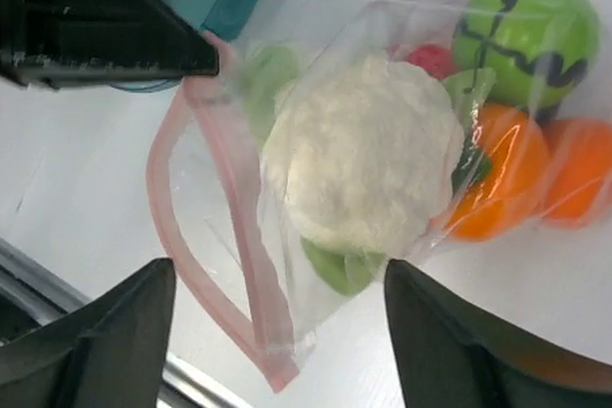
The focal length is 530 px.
What's the along-axis gap between the gripper tips and the white cauliflower seen at (x=363, y=147)?
(a) 47 millimeters (b) 92 millimeters
b
Exercise: find the lateral displacement from the fingertips to the white cauliflower seen at (x=363, y=147).
(a) 39 millimeters right (b) 39 millimeters left
a
Fingertips to the orange ball seen at (x=591, y=151): how far?
(a) 275 millimeters (b) 415 millimeters
a
